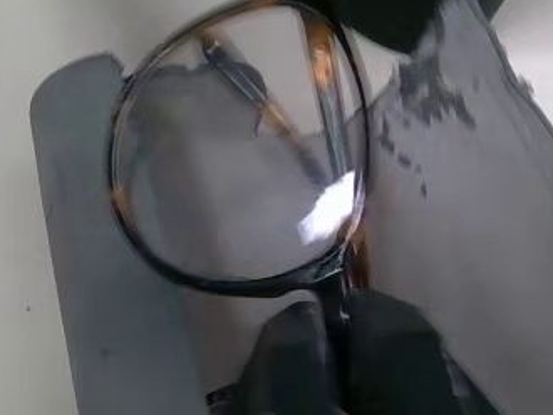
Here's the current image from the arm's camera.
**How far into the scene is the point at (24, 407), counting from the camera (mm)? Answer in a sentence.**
From the lens, the point at (24, 407) is about 121 millimeters away.

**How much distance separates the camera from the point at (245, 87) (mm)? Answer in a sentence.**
The camera sees the point at (245, 87) at a depth of 141 millimeters.

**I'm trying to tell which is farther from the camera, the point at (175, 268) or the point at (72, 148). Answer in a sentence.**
Of the point at (175, 268) and the point at (72, 148), the one with the larger depth is the point at (72, 148).

